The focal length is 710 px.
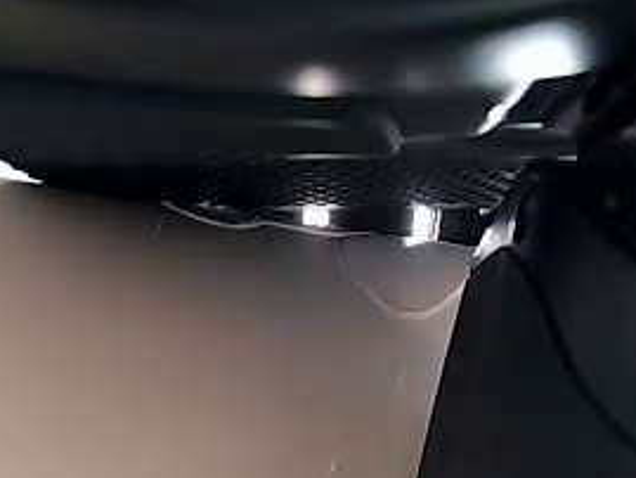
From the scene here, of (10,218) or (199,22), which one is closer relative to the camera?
(199,22)

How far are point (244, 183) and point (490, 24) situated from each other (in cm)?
4.0

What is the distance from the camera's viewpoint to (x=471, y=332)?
0.233 feet

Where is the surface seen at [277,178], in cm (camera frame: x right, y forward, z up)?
(-0.5, 8.4, 0.7)

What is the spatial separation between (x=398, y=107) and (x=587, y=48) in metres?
0.015

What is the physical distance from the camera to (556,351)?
61 mm

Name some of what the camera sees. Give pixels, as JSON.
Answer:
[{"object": "cup", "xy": [107, 464]}]

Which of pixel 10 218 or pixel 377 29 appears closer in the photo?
pixel 377 29

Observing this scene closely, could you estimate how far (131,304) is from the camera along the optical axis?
3.43 inches

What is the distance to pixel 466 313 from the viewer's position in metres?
0.073

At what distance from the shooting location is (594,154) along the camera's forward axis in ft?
0.202

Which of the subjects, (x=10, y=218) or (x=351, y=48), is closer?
(x=351, y=48)

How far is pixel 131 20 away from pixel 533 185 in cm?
3.5

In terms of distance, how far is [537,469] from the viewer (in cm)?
6.3

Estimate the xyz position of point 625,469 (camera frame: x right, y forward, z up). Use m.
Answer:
(0.026, 0.058, -0.019)

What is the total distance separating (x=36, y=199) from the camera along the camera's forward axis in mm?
90

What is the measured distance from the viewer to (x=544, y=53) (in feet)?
0.183

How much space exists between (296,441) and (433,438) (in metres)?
0.018
